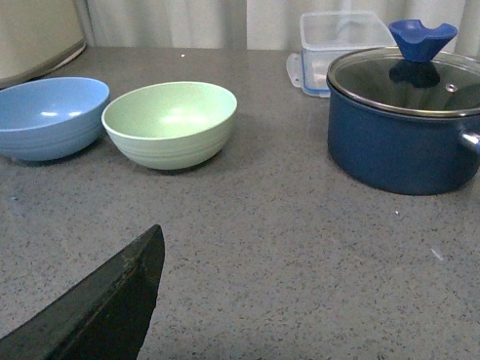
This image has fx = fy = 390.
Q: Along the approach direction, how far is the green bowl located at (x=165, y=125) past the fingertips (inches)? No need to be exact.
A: about 13 in
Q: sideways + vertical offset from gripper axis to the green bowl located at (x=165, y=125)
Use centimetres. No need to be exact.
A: left 15 cm, then down 13 cm
